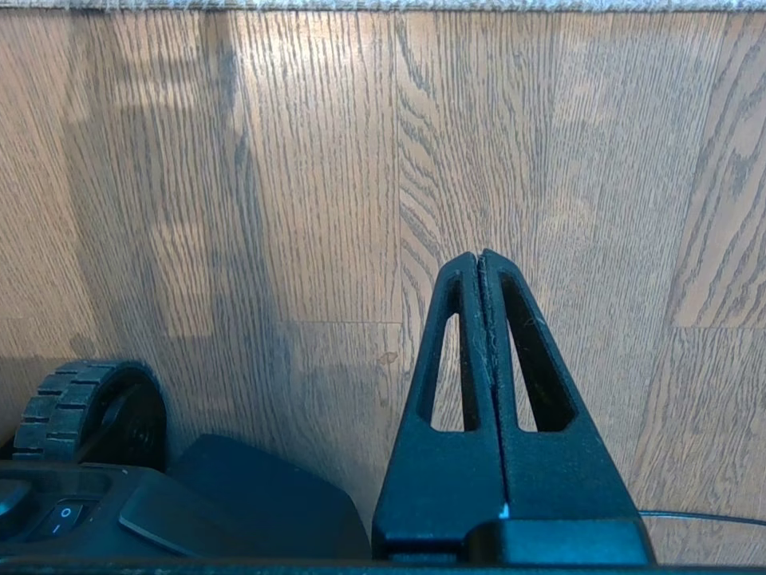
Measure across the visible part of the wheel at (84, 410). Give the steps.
Physical size ≈ 12.6 cm
Edges: (26, 407), (164, 415)
Size in the image = sqrt((164 - 26)^2 + (415 - 407)^2) = 138 px
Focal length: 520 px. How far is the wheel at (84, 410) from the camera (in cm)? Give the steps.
Depth = focal length * physical size / size in the image = 520 * 12.6 / 138 = 47.5 cm
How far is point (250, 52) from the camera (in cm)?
40.4
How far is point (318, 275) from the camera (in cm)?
48.0
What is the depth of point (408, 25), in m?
0.39
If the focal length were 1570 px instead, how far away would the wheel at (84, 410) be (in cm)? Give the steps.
Depth = focal length * physical size / size in the image = 1570 * 12.6 / 138 = 143.3 cm
